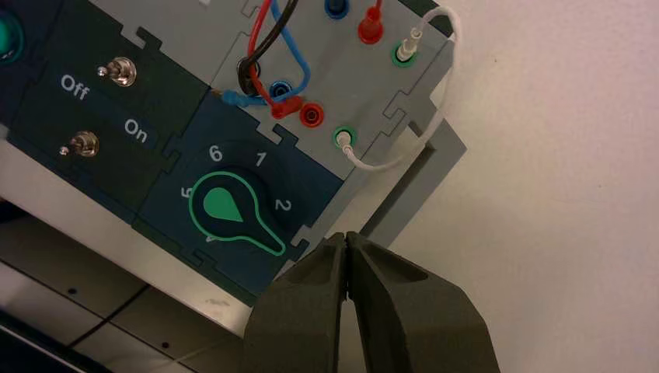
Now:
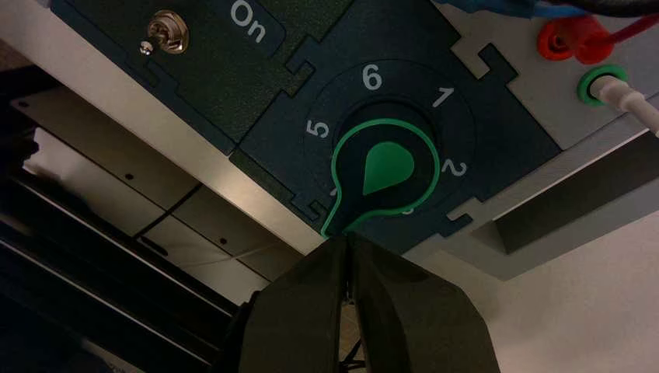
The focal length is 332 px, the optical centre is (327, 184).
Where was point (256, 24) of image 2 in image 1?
[140, 131]
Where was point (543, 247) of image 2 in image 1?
hidden
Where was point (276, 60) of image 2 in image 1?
[155, 151]
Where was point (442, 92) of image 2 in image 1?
[259, 155]
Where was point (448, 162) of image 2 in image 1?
[278, 201]
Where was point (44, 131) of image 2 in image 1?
out of view
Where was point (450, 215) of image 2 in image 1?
[293, 242]
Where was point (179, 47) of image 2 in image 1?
[92, 152]
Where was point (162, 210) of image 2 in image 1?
[100, 319]
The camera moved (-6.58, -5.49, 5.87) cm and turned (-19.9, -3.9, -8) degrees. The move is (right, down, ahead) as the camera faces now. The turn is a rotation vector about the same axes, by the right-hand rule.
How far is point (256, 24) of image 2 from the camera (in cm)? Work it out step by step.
Same point in image 1: (140, 131)
Lens distortion: small
Without the rotation = (140, 131) rotated by (19.9, 3.9, 8) degrees = (164, -23)
Disparity in x = 164 - 256 = -92 px
Pixels from centre = 164 - 327 = -163 px
Depth = (focal length × move right - pixels from centre × move ahead) / disparity = (332 × (-6.58) - (-163) × 5.87) / (-92) = (-2184.56 - (-956.81)) / (-92) = -1227.75 / (-92) = 13.3 cm
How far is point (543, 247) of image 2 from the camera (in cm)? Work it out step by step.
Same point in image 1: hidden, so can't triangulate
Depth ≈ 15.5 cm
